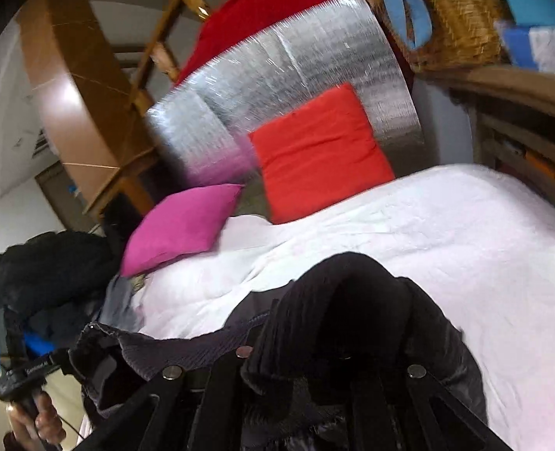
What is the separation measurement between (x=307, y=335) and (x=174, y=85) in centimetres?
103.0

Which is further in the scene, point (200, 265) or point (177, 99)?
point (177, 99)

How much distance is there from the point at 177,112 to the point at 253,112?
322 millimetres

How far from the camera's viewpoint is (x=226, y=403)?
0.052 metres

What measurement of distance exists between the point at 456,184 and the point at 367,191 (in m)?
0.245

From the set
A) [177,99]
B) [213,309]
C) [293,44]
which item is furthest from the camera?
[177,99]

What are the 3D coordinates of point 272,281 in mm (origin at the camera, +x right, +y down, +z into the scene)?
(-10, 119, 499)

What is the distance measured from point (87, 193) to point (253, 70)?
93.3cm

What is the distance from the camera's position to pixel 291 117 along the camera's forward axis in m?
0.779

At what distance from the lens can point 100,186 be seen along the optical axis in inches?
33.68

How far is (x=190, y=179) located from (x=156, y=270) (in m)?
0.480

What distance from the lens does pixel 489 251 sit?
0.260 meters

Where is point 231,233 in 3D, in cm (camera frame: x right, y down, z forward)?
(-12.7, 2.1, 64.9)

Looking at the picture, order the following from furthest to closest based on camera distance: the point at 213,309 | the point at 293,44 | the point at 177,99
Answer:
the point at 177,99 → the point at 293,44 → the point at 213,309

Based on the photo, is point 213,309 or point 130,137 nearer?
point 213,309

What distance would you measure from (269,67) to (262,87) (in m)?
0.086

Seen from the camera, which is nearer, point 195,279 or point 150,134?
point 195,279

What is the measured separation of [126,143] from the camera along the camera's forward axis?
32.56 inches

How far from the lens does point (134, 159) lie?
2.711ft

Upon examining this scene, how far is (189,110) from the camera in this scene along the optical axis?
84.1 cm

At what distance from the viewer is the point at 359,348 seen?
0.267ft

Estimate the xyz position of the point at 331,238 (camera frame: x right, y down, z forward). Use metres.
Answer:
(0.117, 0.028, 0.510)

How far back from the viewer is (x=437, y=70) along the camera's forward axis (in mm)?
455
